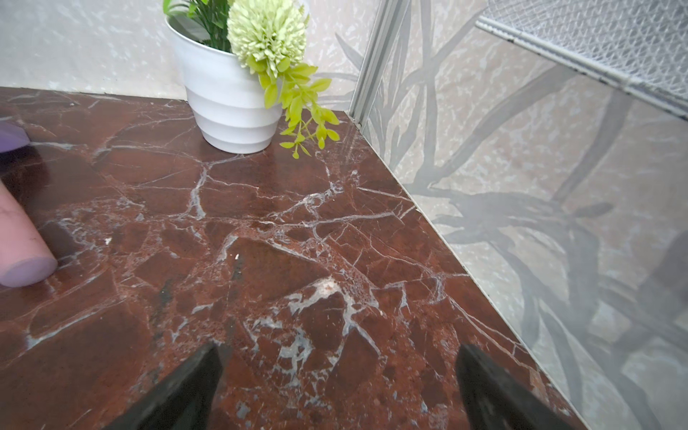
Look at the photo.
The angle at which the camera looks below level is 43 deg.
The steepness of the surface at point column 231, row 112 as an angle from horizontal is 79 deg.
